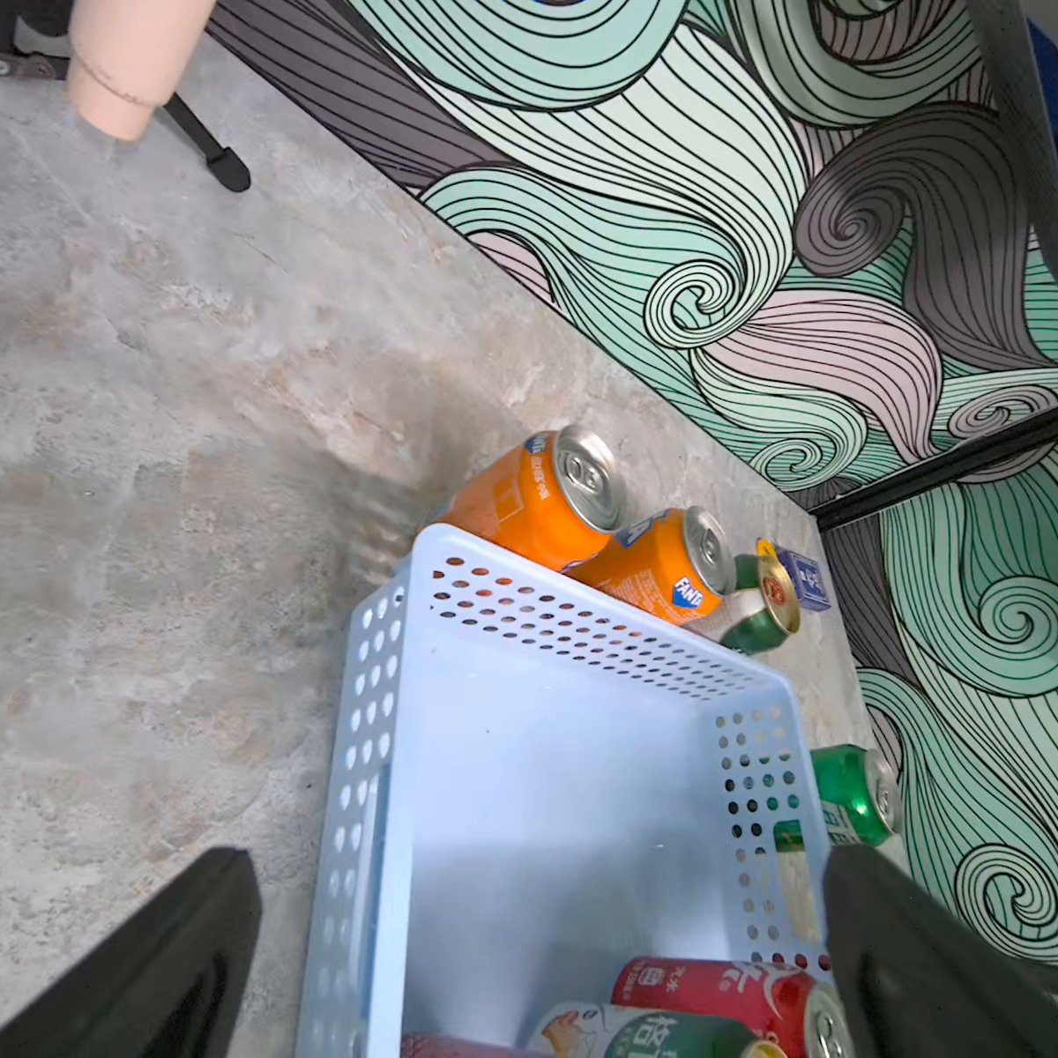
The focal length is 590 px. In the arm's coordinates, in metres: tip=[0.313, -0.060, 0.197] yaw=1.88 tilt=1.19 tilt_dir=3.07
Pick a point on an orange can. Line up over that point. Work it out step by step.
Orange can: at (540, 501)
Where the gripper would land: (183, 915)
Gap right in the image ≈ 0.079 m
Gap up in the image ≈ 0.154 m
Image right, in the arm's axes = (cos(yaw), sin(yaw)) = (cos(1.88), sin(1.88)) = (-0.304, 0.953)
Image up, in the arm's axes = (-sin(yaw), cos(yaw)) = (-0.953, -0.304)
Move = gap right * image right + gap up * image up = 0.079 * (-0.304, 0.953) + 0.154 * (-0.953, -0.304) = (-0.171, 0.028) m
Goal = tip + move = (0.313, -0.060) + (-0.171, 0.028) = (0.142, -0.032) m
Distance to move = sqrt((-0.171)^2 + 0.028^2) = 0.173 m
Already lined up (within 0.02 m)? 0.173 >= 0.02, so no
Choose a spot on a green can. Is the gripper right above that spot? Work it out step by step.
Green can: at (852, 773)
Where the gripper would land: (183, 915)
Gap right in the image ≈ 0.377 m
Gap up in the image ≈ 0.084 m
Image right, in the arm's axes = (cos(yaw), sin(yaw)) = (cos(1.88), sin(1.88)) = (-0.304, 0.953)
Image up, in the arm's axes = (-sin(yaw), cos(yaw)) = (-0.953, -0.304)
Move = gap right * image right + gap up * image up = 0.377 * (-0.304, 0.953) + 0.084 * (-0.953, -0.304) = (-0.195, 0.334) m
Goal = tip + move = (0.313, -0.060) + (-0.195, 0.334) = (0.118, 0.274) m
Distance to move = sqrt((-0.195)^2 + 0.334^2) = 0.387 m
Lined up (within 0.02 m)? 0.387 >= 0.02, so no
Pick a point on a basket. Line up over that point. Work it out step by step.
Basket: at (569, 758)
Where the gripper would land: (183, 915)
Gap right in the image ≈ 0.198 m
Gap up in the image ≈ 0.083 m
Image right, in the arm's axes = (cos(yaw), sin(yaw)) = (cos(1.88), sin(1.88)) = (-0.304, 0.953)
Image up, in the arm's axes = (-sin(yaw), cos(yaw)) = (-0.953, -0.304)
Move = gap right * image right + gap up * image up = 0.198 * (-0.304, 0.953) + 0.083 * (-0.953, -0.304) = (-0.139, 0.163) m
Goal = tip + move = (0.313, -0.060) + (-0.139, 0.163) = (0.174, 0.103) m
Distance to move = sqrt((-0.139)^2 + 0.163^2) = 0.214 m
Already lined up (within 0.02 m)? 0.214 >= 0.02, so no
